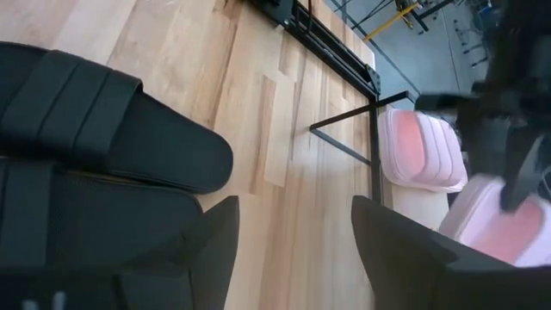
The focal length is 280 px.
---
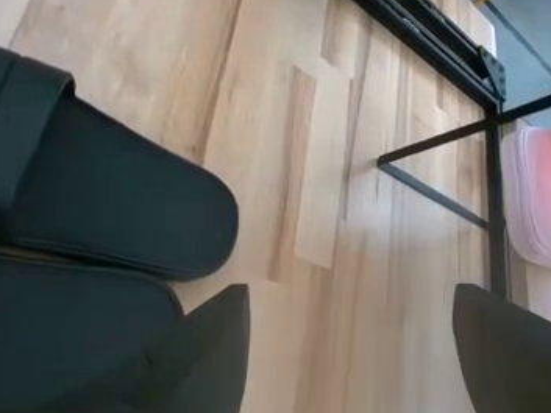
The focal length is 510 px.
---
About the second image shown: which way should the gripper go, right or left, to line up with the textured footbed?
Left.

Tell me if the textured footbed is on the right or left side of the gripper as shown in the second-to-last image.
Left.

